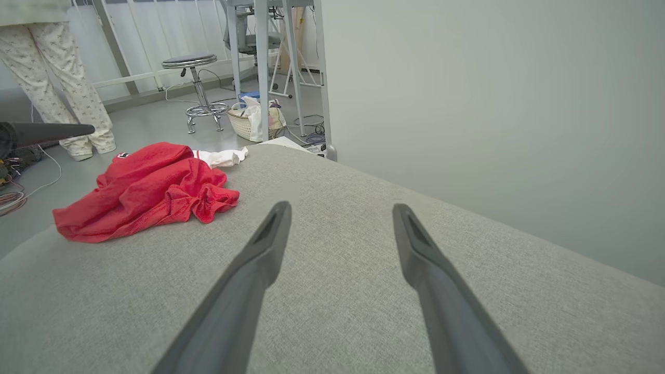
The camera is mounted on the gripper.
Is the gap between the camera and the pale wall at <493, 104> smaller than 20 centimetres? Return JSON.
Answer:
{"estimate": false}
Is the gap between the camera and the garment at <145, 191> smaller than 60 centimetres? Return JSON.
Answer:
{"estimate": true}
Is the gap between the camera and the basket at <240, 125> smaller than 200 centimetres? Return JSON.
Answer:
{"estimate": true}
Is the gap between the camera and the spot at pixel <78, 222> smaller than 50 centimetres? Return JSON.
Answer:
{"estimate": true}
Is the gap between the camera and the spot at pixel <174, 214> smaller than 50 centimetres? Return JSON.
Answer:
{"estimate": true}
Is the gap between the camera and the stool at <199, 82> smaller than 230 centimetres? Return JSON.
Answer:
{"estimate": true}
